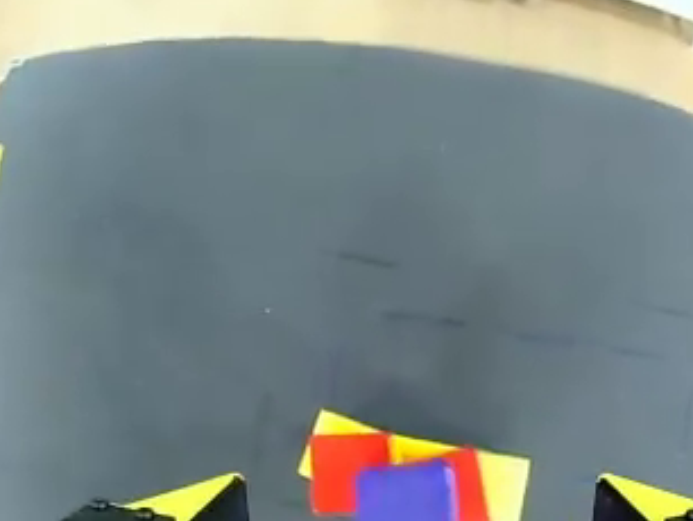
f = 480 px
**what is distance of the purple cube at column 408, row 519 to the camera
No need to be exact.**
15 centimetres.

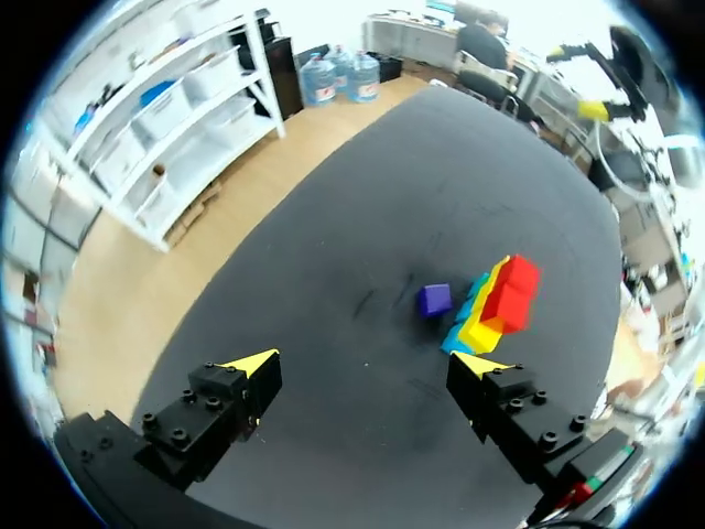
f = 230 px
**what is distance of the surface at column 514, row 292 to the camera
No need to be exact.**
16 centimetres.

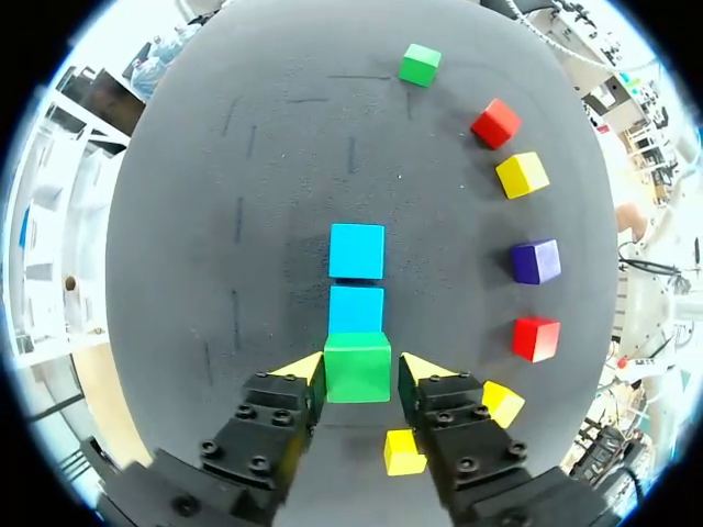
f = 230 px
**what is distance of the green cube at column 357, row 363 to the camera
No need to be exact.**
10 centimetres.

